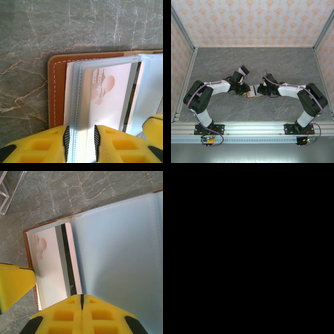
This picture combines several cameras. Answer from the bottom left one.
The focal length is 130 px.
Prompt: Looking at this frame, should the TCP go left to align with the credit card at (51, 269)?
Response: Yep.

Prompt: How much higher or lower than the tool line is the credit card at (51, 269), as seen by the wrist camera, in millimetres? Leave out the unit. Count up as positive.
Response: +2

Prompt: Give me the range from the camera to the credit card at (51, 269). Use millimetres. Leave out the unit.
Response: 125

